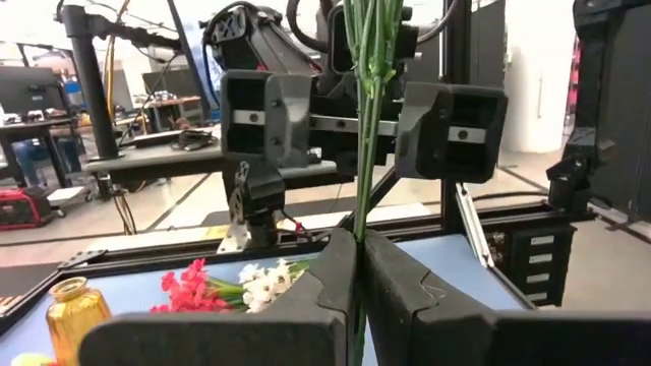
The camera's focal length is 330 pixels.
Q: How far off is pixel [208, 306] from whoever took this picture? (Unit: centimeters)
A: 43.0 centimeters.
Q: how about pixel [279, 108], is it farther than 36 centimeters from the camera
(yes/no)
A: No.
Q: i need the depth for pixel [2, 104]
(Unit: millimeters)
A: 3131 millimeters.
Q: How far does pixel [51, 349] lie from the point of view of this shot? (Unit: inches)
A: 17.0 inches.
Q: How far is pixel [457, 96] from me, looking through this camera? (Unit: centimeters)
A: 20.7 centimeters.
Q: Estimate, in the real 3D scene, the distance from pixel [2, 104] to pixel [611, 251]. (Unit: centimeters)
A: 513.2 centimeters.
